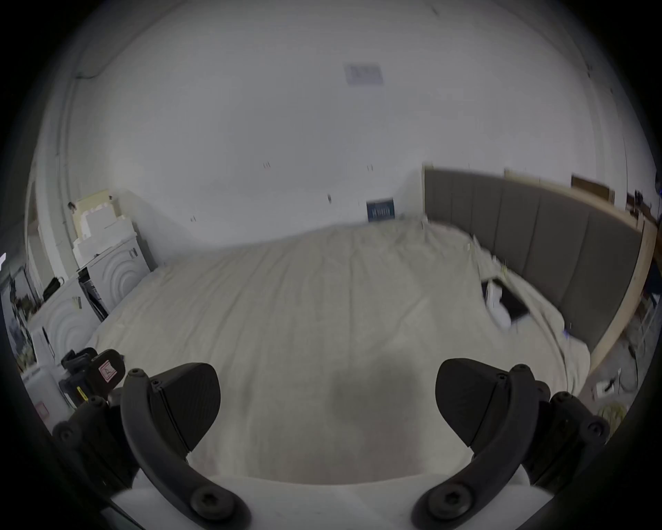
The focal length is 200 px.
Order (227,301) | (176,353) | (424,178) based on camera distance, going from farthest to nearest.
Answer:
1. (424,178)
2. (227,301)
3. (176,353)

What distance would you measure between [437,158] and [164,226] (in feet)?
6.64

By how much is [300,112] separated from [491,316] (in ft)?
4.13

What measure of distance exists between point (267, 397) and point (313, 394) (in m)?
0.09

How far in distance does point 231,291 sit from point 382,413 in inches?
24.41

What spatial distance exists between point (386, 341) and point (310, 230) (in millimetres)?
936

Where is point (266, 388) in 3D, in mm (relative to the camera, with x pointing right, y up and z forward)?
(-130, -245, 330)

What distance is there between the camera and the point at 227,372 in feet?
1.19

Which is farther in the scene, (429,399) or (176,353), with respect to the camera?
(176,353)

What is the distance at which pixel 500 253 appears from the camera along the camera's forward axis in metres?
0.48

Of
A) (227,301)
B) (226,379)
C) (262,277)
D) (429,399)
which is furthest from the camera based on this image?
(262,277)

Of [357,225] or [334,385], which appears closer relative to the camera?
[334,385]

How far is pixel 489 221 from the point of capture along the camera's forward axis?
0.52 metres

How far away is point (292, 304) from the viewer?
1.811ft

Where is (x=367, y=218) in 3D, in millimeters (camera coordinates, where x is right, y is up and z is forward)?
(225, 296, 1196)

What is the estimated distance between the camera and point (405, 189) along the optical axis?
3.654ft

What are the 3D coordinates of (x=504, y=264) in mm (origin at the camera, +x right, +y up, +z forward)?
(543, 3, 460)

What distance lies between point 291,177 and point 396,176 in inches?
24.94

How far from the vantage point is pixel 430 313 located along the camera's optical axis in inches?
16.57

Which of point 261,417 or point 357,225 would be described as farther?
point 357,225

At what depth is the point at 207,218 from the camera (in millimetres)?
1154

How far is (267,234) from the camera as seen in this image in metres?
1.23

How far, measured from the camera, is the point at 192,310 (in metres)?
0.58
